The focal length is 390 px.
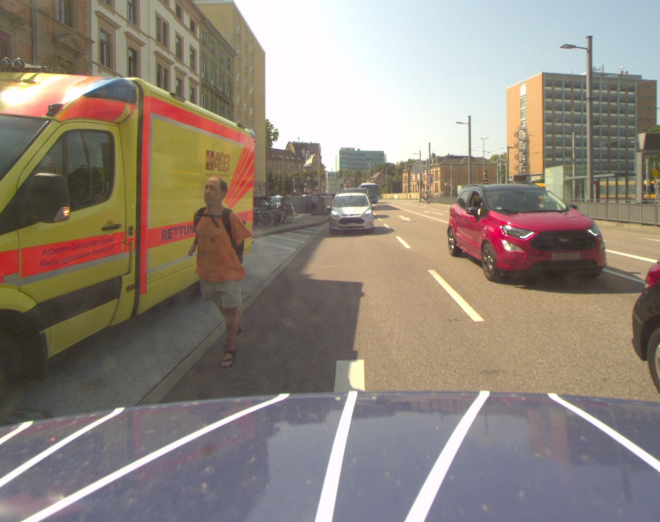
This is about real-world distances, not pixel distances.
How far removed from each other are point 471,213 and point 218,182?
16.0 feet

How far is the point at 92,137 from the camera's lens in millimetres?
3393

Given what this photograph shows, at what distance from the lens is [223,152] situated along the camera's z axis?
5829mm

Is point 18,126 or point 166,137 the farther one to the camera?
point 166,137

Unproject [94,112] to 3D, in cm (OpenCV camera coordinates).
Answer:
(-209, -133, 346)

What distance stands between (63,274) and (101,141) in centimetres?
122

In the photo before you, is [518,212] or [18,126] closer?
[18,126]

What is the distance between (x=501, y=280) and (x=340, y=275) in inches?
125

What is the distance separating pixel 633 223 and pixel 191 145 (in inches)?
668

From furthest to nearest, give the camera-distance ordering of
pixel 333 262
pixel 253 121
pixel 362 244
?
pixel 253 121 → pixel 362 244 → pixel 333 262

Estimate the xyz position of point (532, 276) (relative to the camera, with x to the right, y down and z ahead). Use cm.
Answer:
(296, 22, 554)

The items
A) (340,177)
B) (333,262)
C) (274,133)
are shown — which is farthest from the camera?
(274,133)

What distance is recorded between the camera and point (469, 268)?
8099mm

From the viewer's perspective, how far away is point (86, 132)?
10.8 feet

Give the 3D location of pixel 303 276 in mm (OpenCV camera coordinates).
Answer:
(-481, 272, 8001)

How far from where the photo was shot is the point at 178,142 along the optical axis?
14.8ft

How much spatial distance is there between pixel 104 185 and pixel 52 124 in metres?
0.65

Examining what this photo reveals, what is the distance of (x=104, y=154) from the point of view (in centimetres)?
357

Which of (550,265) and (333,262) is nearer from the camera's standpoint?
(550,265)

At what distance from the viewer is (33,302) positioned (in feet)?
9.71

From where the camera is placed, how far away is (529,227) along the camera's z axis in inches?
229

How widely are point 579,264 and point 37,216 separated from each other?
236 inches

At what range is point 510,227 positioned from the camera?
596cm
